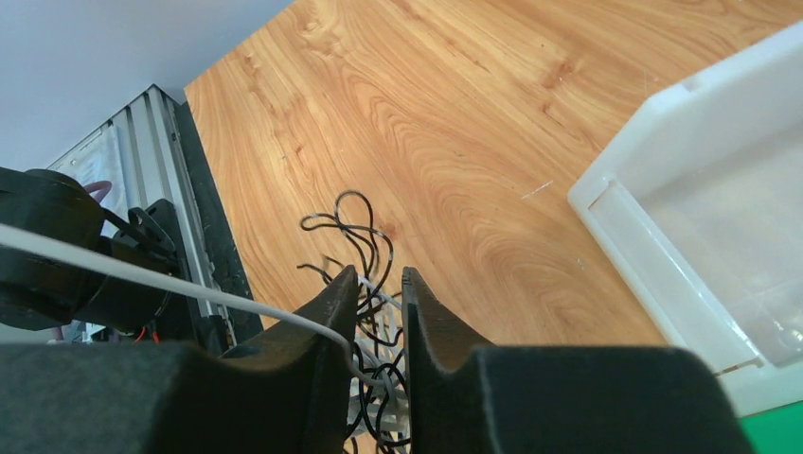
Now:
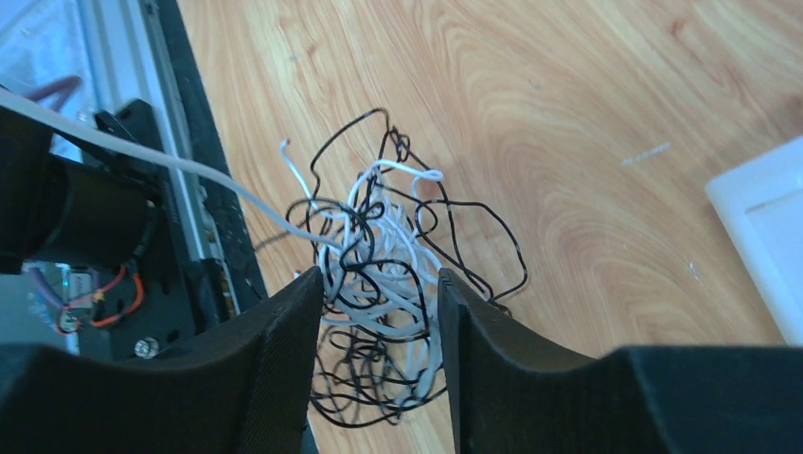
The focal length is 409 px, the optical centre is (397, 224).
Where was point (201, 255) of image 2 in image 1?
[210, 313]
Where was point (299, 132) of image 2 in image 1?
[290, 208]
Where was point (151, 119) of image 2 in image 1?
[172, 213]
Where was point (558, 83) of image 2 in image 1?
[473, 151]
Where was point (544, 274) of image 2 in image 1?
[476, 282]
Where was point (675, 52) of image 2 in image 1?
[547, 123]
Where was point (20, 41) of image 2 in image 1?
[68, 168]
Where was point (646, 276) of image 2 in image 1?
[549, 273]
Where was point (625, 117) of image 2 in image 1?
[520, 167]
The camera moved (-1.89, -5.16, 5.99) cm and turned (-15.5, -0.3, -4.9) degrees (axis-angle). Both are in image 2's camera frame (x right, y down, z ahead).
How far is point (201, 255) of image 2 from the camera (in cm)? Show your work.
In image 1: (210, 313)
Lens distortion: small
Without the rotation = (210, 313) rotated by (15.5, 0.3, 4.9) degrees = (214, 185)
Shift in y = 185 - 255 = -70 px
Pixels from centre = 185 - 224 = -39 px
Depth = (focal length · move down - pixels from centre · move ahead) / shift = (409 · (-5.16) - (-39) · 5.99) / (-70) = (-2110.44 - (-233.61)) / (-70) = -1876.83 / (-70) = 26.8 cm
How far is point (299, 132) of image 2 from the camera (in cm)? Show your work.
In image 1: (290, 208)
Lens distortion: small
Without the rotation = (290, 208) rotated by (15.5, 0.3, 4.9) degrees = (294, 84)
Shift in y = 84 - 132 = -48 px
Pixels from centre = 84 - 224 = -140 px
Depth = (focal length · move down - pixels from centre · move ahead) / shift = (409 · (-5.16) - (-140) · 5.99) / (-48) = (-2110.44 - (-838.6)) / (-48) = -1271.84 / (-48) = 26.5 cm
